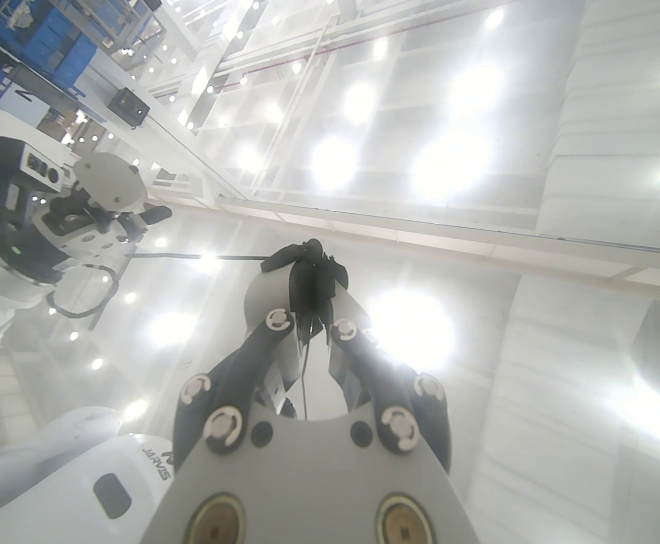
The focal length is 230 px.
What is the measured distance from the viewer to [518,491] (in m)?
1.462

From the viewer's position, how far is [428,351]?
7.475ft

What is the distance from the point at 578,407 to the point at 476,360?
700 millimetres

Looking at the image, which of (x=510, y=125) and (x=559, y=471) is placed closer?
(x=559, y=471)

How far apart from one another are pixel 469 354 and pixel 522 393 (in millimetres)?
561

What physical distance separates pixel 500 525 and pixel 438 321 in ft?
4.719

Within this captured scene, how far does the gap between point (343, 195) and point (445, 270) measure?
164.2cm

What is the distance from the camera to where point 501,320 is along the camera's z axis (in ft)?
7.252

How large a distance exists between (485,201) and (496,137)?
842 millimetres

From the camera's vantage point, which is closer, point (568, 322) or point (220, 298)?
point (568, 322)

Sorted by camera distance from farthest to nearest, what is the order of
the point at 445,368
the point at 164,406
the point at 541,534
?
the point at 164,406
the point at 445,368
the point at 541,534

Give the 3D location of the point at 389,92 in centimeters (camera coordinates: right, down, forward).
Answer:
(113.8, -281.5, 365.4)

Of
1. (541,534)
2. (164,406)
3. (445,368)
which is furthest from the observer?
(164,406)

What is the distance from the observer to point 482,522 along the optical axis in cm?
149.0

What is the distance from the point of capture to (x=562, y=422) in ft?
4.861

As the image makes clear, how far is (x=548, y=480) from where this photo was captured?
4.653 ft

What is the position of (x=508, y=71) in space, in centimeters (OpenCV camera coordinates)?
(235.3, -244.1, 282.9)

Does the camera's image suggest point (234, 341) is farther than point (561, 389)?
Yes

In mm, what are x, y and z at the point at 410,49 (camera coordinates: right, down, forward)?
(1507, -3589, 3736)

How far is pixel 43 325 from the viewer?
500.3 cm

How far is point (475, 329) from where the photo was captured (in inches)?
89.74

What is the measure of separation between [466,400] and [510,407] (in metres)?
0.489

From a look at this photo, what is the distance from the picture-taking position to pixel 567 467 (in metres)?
1.405
